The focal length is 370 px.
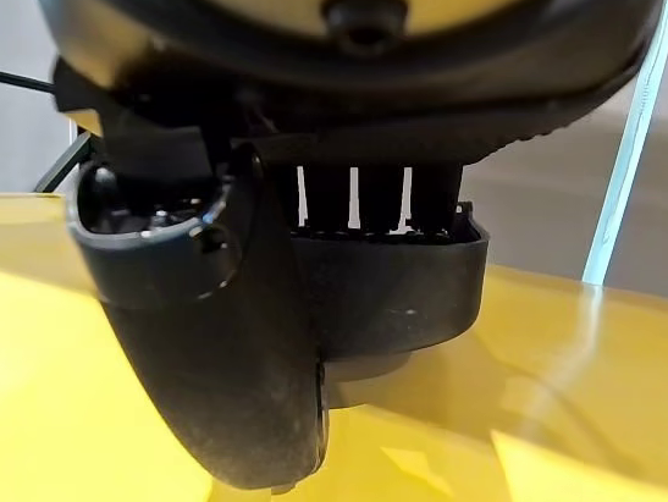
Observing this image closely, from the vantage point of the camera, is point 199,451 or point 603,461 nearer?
point 199,451

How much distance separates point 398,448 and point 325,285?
59 mm

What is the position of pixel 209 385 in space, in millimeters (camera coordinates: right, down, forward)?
(-21, 23, 63)

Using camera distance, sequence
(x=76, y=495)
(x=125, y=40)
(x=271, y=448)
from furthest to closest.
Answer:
(x=76, y=495) > (x=271, y=448) > (x=125, y=40)

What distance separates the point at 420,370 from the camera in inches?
6.02

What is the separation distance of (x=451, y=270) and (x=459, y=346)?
0.363 feet

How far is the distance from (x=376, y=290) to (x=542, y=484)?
71mm

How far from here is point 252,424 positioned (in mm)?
68

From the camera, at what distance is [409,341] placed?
0.289 feet

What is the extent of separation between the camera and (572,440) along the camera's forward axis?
115 mm

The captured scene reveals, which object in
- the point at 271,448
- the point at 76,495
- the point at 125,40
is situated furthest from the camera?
the point at 76,495

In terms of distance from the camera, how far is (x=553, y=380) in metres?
0.159

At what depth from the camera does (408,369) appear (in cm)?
15.3

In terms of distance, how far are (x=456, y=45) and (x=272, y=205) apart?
3.6 cm

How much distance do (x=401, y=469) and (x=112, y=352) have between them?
0.121 metres

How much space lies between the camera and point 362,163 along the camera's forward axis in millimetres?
72

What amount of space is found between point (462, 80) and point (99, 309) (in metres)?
0.189

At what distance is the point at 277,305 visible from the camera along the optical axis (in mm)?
63

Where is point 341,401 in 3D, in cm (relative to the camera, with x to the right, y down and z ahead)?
(0.3, 5.4, 13.1)

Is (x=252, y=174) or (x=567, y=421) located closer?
(x=252, y=174)

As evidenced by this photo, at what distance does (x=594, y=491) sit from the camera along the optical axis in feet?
0.302

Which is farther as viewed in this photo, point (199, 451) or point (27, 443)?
point (27, 443)

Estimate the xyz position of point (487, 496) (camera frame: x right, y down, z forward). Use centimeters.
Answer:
(4.0, 6.3, 9.2)
